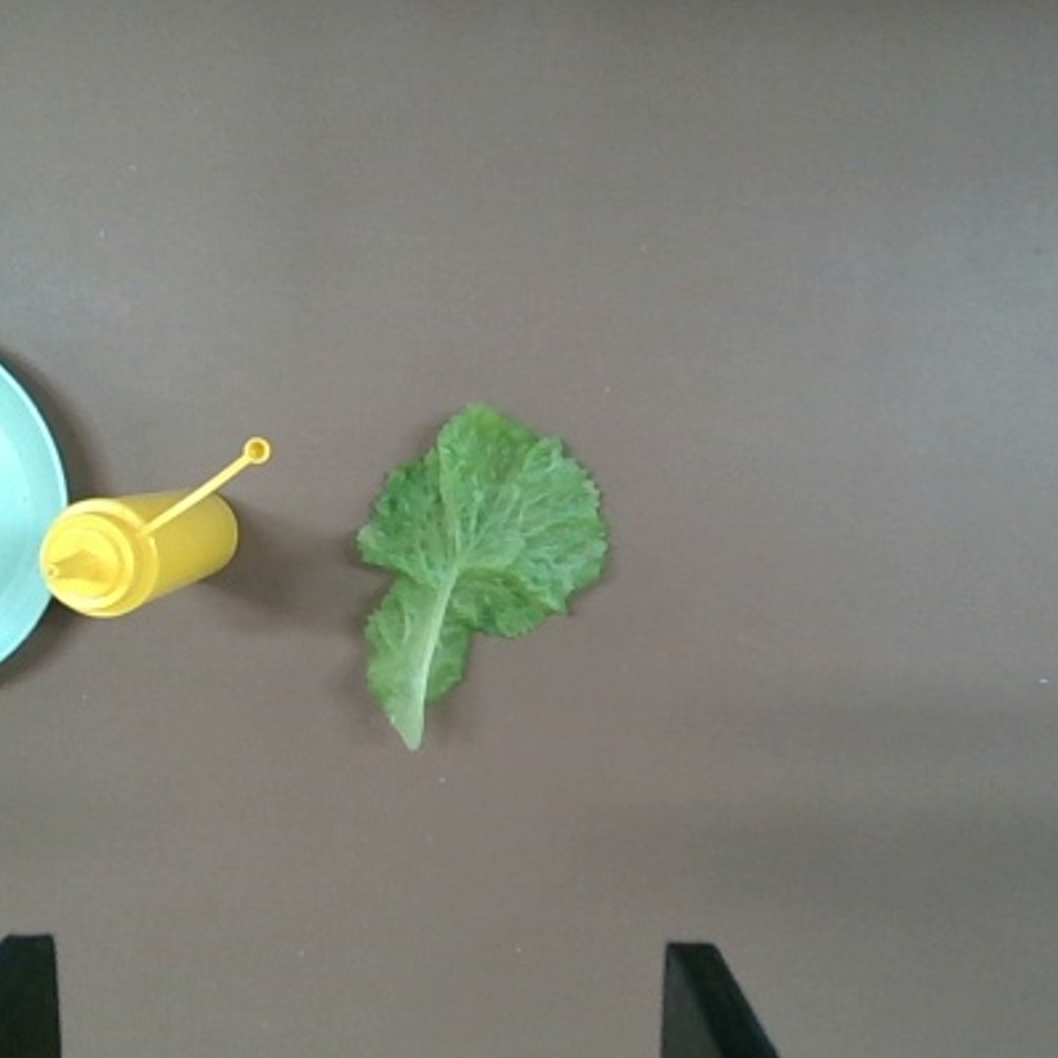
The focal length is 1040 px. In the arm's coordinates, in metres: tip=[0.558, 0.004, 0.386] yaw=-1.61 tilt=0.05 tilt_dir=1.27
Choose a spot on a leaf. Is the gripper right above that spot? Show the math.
Leaf: pixel (489, 531)
Spot straight below the gripper: (446, 632)
Error right in the picture ~ 0.022 m
Error up in the picture ~ 0.052 m
Picture right, in the arm's axes = (cos(yaw), sin(yaw)) = (cos(-1.61), sin(-1.61)) = (-0.039, -0.999)
Picture up, in the arm's axes = (-sin(yaw), cos(yaw)) = (0.999, -0.039)
Move = error right * picture right + error up * picture up = 0.022 * (-0.039, -0.999) + 0.052 * (0.999, -0.039) = (0.051, -0.024) m
New position = tip + move = (0.558, 0.004) + (0.051, -0.024) = (0.609, -0.020) m
Distance to move = sqrt(0.051**2 + (-0.024)**2) = 0.056 m
Lined up (within 0.02 m)? 0.056 >= 0.02, so no
